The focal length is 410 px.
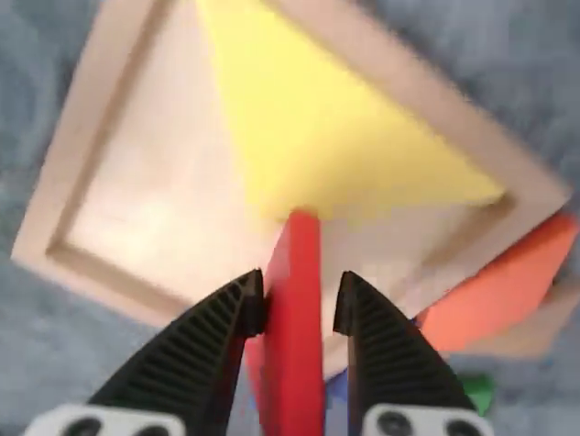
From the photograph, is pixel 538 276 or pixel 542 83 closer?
pixel 542 83

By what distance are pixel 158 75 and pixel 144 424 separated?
0.079 meters

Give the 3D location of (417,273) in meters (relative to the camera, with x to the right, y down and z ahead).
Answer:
(0.041, 0.018, 0.134)

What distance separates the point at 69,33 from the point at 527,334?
0.552 feet

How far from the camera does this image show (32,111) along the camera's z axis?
0.116m

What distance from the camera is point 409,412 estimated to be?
7.4 cm

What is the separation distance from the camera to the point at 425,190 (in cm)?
11.4

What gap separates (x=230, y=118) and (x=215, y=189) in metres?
0.024

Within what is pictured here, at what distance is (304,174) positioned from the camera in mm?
116

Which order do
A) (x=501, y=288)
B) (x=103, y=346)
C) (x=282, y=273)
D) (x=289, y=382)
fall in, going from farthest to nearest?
(x=103, y=346) → (x=501, y=288) → (x=282, y=273) → (x=289, y=382)

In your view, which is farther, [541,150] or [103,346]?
[103,346]

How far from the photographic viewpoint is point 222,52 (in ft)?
0.327

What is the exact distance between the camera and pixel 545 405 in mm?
181

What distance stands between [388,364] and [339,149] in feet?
0.177

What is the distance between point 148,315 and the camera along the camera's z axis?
0.150 meters

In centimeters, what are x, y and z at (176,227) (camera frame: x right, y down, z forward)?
(-3.7, 0.3, 13.5)

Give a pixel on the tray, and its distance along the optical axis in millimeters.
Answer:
(87, 136), 113 millimeters

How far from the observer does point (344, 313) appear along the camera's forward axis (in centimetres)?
11.1
